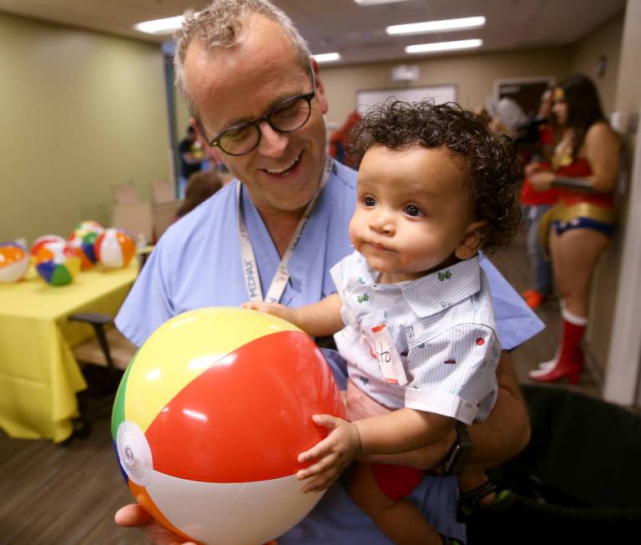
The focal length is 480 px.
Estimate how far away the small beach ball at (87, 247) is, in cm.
318.4
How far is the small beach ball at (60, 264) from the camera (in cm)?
286.1
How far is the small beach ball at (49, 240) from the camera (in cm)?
306.2
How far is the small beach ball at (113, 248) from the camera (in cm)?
314.1
